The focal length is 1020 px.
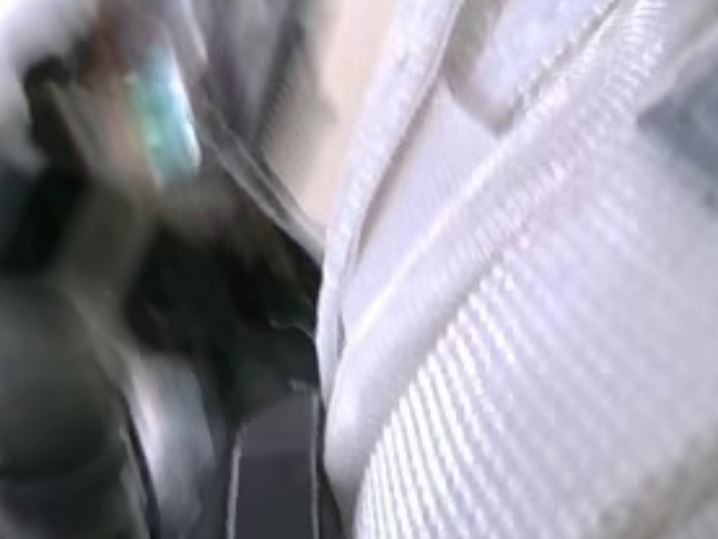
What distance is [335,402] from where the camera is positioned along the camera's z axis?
7.6 centimetres

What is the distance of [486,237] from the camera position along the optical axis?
7.4 cm

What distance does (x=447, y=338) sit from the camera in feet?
0.237

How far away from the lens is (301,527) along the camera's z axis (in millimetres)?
66

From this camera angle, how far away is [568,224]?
6.9cm

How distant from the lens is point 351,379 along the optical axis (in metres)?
0.075

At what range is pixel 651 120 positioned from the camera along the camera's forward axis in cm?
6.9

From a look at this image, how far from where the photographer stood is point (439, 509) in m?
0.065

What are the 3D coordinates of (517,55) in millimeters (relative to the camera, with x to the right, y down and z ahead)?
(13, -17, 85)
